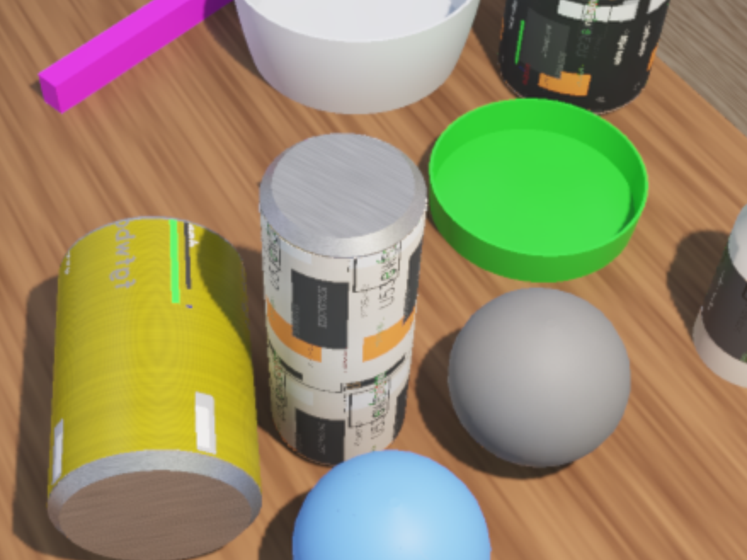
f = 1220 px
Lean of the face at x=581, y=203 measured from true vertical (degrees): 90°
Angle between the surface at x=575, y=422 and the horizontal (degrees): 65°
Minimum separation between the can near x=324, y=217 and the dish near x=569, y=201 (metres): 0.069 m
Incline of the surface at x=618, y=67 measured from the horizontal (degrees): 90°
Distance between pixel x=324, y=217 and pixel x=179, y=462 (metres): 0.093 m
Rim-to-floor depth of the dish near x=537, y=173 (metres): 0.017 m
